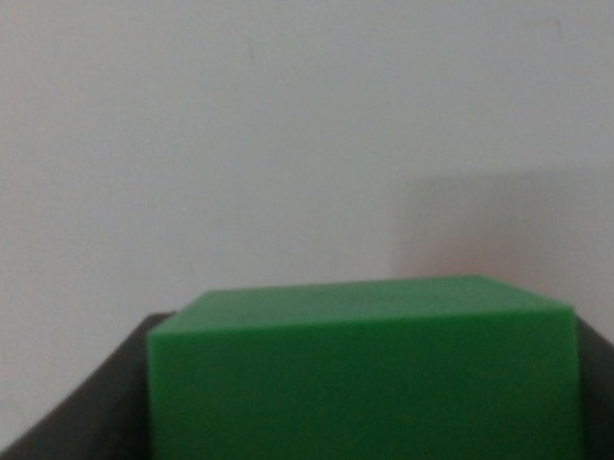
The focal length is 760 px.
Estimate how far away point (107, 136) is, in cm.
28.7
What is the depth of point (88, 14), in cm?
29.0
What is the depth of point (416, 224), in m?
0.28
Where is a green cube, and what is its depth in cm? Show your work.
Position in the image: (393, 377)
Endpoints: (149, 377), (577, 377)
Apparent size = 577 - 149 = 428 px
Physical size: about 5.4 cm
Depth = focal length * physical size / apparent size = 760 * 5.4 / 428 = 9.6 cm
